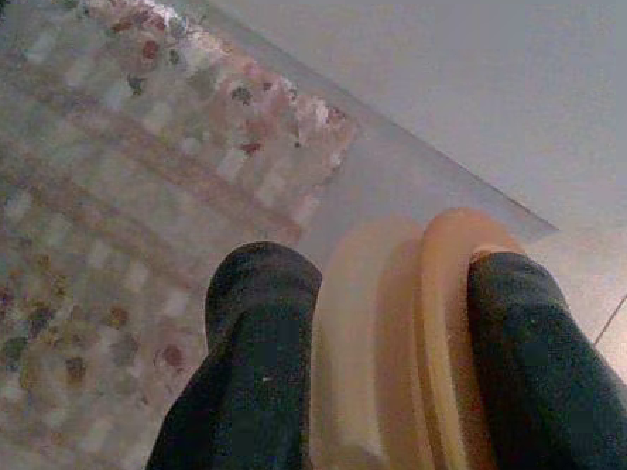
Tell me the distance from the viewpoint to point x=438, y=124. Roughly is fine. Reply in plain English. The camera depth at point x=438, y=124 is 575 millimetres.
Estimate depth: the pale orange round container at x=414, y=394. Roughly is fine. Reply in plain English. By my estimate, the pale orange round container at x=414, y=394 is 63 millimetres from the camera.
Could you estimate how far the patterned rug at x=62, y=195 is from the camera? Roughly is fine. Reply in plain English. In camera coordinates, the patterned rug at x=62, y=195 has a depth of 688 millimetres.
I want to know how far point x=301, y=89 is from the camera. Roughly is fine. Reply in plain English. By my estimate, point x=301, y=89 is 677 millimetres from the camera.
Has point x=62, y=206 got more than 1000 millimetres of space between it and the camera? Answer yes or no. No
